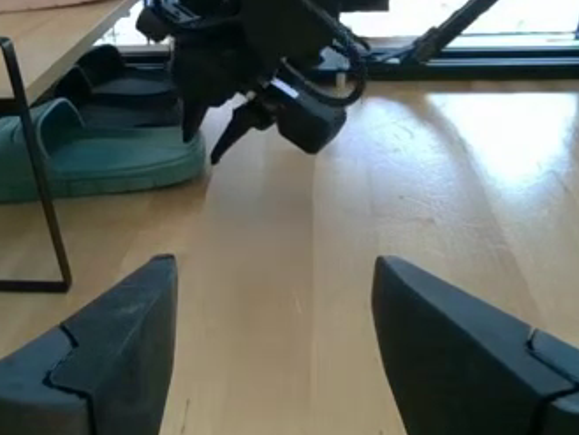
What's nearer the camera in this picture, the spot at (240, 309) or the spot at (152, 236)?
spot at (240, 309)

Quick one: depth of the spot at (187, 414)? [centimeters]
30.6

In the actual world, the spot at (62, 363) is how far from the spot at (240, 309)? [centimeters]
31.5

Which one's further back, the spot at (78, 127) or the spot at (572, 266)?
spot at (78, 127)

Compared with the spot at (370, 229), is the spot at (62, 363) closer to the camera?
Yes.

Work out how far the spot at (78, 127) is from the spot at (187, 414). [centimeters]
34.2

